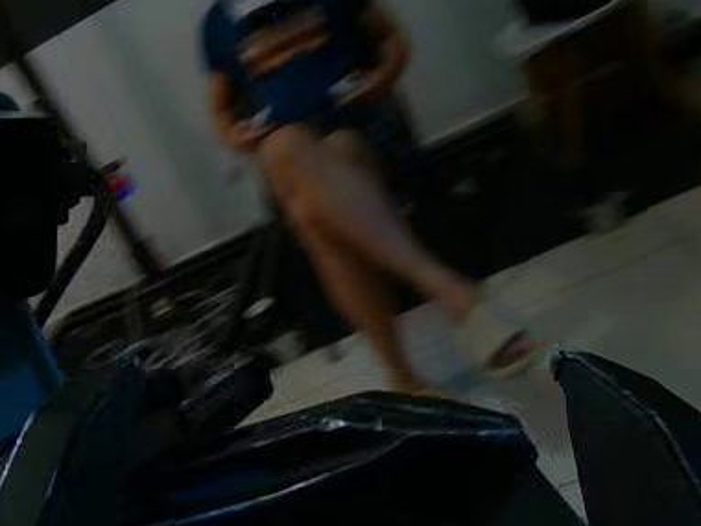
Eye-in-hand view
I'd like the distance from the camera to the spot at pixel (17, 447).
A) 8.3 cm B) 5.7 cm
A
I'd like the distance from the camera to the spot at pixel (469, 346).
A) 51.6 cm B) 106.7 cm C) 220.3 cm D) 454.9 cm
B
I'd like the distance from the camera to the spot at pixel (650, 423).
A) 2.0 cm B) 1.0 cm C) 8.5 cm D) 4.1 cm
C
